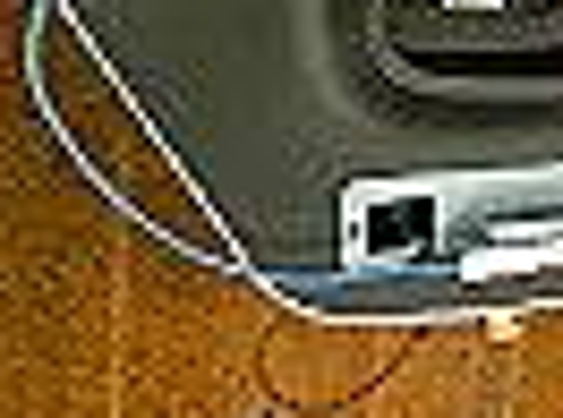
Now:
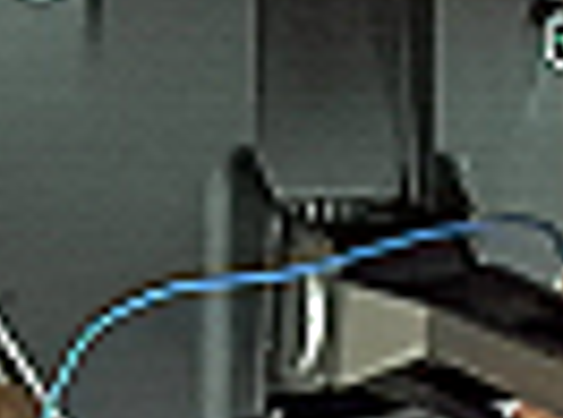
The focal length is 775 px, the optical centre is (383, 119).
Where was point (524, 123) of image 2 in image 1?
out of view
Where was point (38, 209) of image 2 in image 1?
out of view
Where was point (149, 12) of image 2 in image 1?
out of view
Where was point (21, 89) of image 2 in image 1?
out of view
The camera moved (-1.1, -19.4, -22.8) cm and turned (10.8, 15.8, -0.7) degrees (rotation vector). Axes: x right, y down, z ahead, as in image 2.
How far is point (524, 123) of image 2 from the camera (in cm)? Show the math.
Match in image 1: out of view, so can't triangulate
Depth ≈ 81.8 cm
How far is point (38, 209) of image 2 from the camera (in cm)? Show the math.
Match in image 1: out of view, so can't triangulate
Depth ≈ 52.8 cm
